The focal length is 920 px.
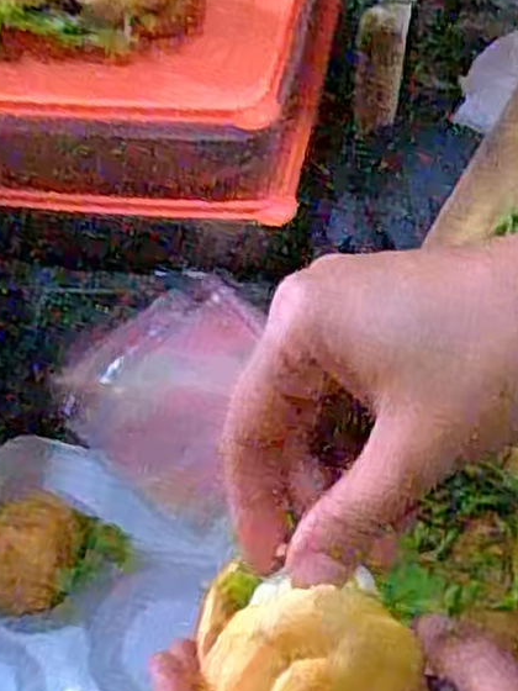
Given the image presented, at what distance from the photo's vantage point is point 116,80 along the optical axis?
0.518 m

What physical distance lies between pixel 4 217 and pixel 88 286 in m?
0.070

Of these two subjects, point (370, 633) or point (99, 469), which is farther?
point (99, 469)

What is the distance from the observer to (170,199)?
1.867ft

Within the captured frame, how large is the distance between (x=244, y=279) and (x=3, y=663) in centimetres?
27.6

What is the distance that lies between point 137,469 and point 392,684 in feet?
1.105

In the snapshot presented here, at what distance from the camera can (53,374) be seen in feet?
1.929

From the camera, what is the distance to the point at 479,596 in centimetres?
39.3

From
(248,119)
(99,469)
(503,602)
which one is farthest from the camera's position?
(99,469)

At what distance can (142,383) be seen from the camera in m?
0.589

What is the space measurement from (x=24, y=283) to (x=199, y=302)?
11.2 cm

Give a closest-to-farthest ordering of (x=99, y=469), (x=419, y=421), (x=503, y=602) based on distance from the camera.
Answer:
(x=419, y=421) → (x=503, y=602) → (x=99, y=469)

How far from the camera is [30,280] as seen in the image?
604mm

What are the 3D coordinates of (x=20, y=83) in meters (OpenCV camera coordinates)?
(-0.134, -0.149, 0.526)

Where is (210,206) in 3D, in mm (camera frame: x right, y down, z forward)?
(-30, -86, 567)

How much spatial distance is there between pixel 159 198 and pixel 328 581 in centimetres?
36.2

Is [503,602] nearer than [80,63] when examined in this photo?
Yes

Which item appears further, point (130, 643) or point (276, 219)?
point (276, 219)

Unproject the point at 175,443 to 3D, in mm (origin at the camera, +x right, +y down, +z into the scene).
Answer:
(-50, 59, 571)

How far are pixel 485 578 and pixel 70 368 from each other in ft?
0.995

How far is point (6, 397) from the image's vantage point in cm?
58.0

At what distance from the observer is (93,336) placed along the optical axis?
23.49 inches

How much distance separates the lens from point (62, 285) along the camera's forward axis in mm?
607
